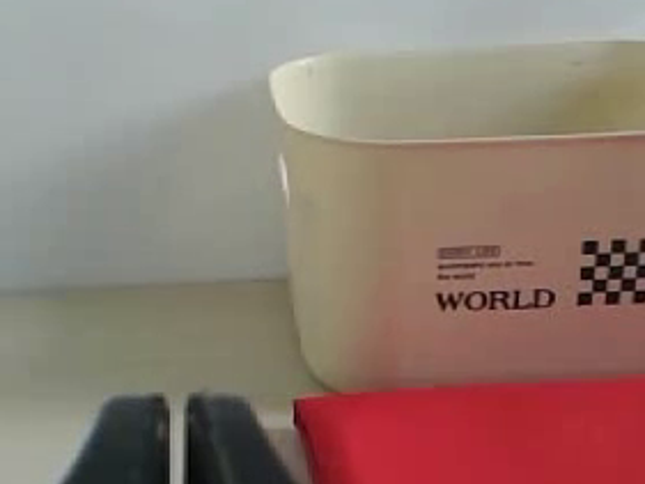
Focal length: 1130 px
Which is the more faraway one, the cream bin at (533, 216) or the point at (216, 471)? cream bin at (533, 216)
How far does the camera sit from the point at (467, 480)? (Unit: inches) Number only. 19.5
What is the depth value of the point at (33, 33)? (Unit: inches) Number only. 24.9
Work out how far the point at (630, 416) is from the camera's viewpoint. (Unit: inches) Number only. 21.4
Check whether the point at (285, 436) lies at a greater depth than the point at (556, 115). no
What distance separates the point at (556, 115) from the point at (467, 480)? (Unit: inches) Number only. 11.7
